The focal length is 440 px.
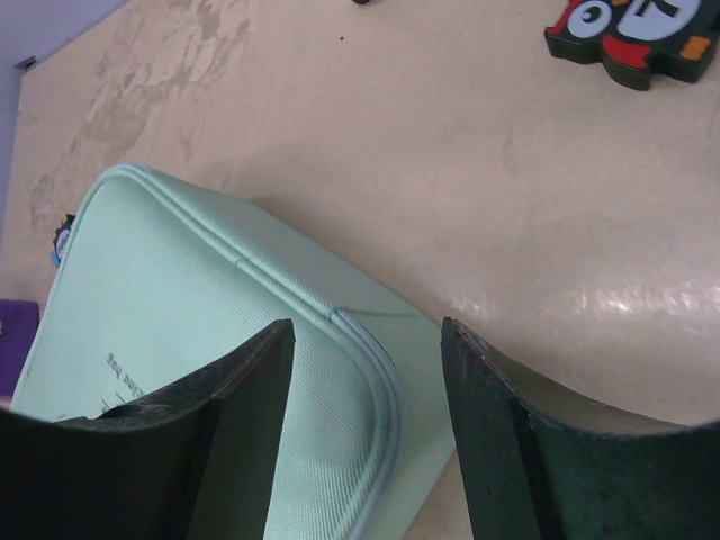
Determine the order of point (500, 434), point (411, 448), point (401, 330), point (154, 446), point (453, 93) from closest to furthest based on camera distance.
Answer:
point (154, 446), point (500, 434), point (411, 448), point (401, 330), point (453, 93)

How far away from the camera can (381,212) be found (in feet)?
0.88

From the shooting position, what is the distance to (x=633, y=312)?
0.19 meters

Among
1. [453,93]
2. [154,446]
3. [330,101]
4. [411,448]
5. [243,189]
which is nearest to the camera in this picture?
[154,446]

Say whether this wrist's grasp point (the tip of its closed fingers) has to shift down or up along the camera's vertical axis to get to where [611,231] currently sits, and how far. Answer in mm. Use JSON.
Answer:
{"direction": "up", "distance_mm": 39}

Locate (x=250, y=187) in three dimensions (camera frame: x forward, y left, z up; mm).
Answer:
(333, 89, 68)

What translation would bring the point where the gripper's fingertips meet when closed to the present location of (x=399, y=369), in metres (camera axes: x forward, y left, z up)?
(0.013, -0.013, -0.016)

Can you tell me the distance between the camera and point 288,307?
0.566 feet

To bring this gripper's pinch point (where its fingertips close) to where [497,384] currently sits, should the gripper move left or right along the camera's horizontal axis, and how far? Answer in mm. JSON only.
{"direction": "right", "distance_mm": 27}

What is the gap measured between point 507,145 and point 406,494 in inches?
6.95

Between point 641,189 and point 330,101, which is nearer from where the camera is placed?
point 641,189

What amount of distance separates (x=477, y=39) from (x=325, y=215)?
137 mm

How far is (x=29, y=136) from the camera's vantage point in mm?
566

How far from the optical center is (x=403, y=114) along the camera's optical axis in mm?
269

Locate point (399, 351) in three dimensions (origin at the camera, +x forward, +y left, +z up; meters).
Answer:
(0.173, -0.012, -0.029)

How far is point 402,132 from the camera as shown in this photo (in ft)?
0.88

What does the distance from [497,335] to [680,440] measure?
7.38 inches

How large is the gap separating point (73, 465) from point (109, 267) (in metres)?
0.23

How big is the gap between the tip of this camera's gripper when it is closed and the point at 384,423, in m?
0.03

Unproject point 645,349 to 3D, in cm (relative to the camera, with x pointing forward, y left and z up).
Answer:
(18.9, -11.9, -3.1)

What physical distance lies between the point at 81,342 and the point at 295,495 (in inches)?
6.55

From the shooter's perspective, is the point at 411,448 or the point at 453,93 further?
the point at 453,93

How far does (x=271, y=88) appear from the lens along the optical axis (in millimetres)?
334

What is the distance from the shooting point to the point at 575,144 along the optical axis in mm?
214

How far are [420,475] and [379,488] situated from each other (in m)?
0.04

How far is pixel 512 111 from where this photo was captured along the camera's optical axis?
0.23 metres

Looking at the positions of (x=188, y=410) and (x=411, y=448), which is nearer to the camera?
(x=188, y=410)
